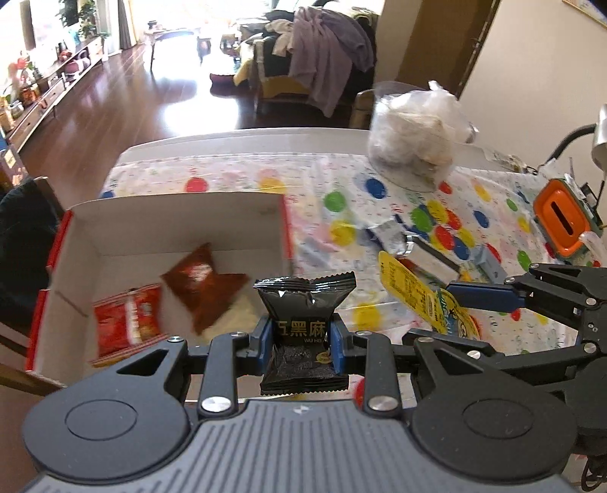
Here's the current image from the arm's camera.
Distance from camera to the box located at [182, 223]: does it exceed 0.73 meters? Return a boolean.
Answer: false
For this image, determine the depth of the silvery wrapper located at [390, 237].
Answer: roughly 0.424 meters
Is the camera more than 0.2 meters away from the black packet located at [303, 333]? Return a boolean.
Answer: false
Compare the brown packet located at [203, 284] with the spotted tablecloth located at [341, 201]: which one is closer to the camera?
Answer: the brown packet
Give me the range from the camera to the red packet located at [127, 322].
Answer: roughly 0.270 meters
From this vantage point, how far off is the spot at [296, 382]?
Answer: roughly 0.139 meters
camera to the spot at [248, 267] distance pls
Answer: roughly 0.374 meters
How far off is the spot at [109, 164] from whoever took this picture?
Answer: roughly 1.517 meters
